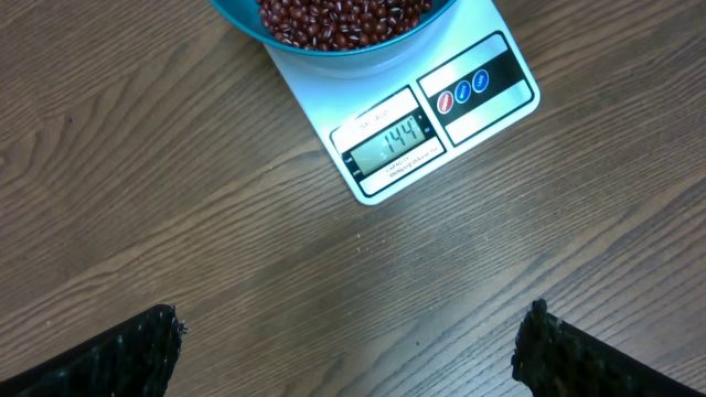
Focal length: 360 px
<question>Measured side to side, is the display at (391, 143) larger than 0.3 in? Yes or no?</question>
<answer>yes</answer>
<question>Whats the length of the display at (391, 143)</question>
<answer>2.1 in</answer>
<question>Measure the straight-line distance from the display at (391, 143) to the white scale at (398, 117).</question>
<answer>0.8 in</answer>
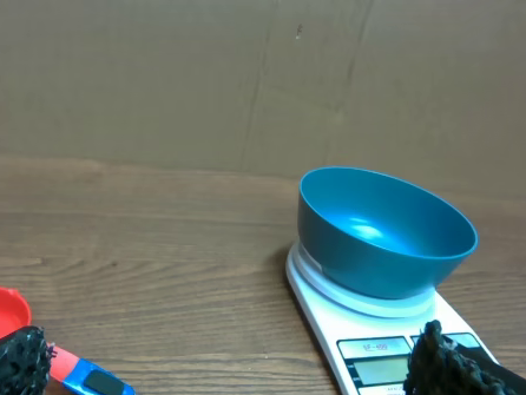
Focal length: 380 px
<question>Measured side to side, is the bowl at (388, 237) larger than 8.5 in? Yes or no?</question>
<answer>no</answer>
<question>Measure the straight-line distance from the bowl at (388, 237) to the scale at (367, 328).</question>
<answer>5.5 in</answer>
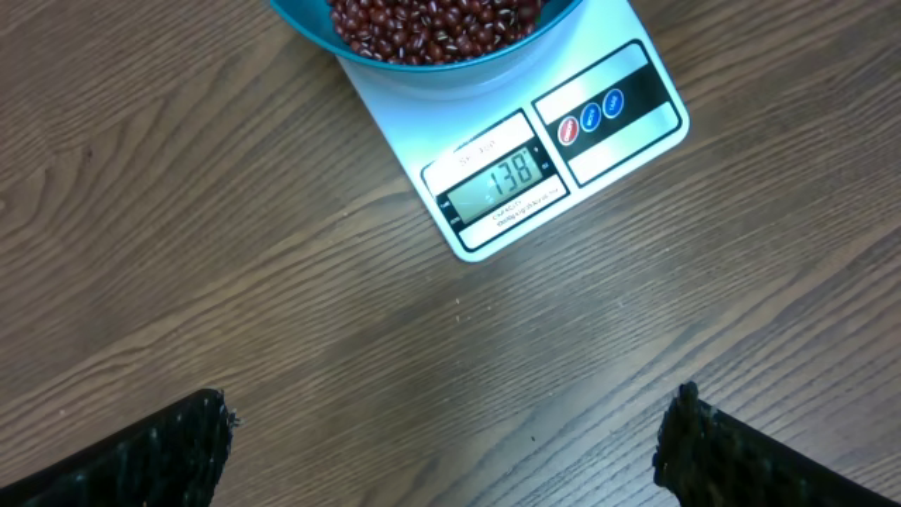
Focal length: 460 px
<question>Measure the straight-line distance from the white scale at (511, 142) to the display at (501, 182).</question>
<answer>0.9 in</answer>
